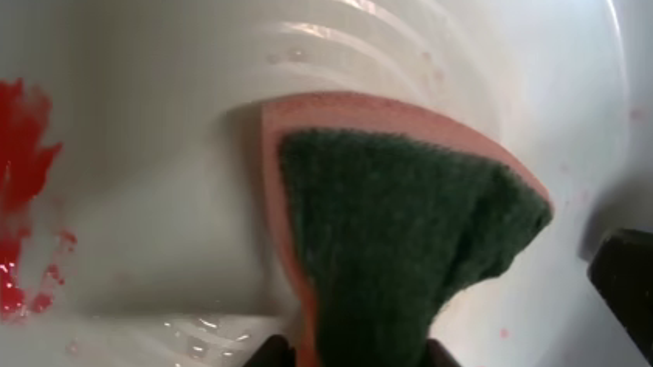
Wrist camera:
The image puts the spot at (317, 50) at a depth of 9.3 cm.
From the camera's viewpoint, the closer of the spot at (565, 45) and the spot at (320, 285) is the spot at (320, 285).
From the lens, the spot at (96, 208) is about 9.4 cm away.
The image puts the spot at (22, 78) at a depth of 8.4 cm.
